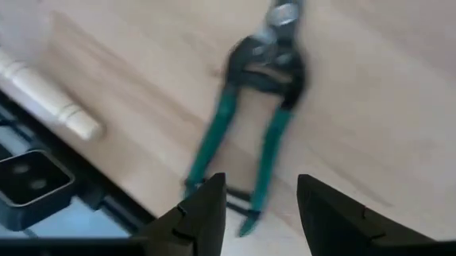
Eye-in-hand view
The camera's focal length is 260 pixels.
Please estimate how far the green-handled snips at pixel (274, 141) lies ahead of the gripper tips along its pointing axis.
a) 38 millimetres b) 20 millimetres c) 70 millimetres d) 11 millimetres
a)
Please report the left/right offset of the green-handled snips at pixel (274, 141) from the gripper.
Right: 8 millimetres.
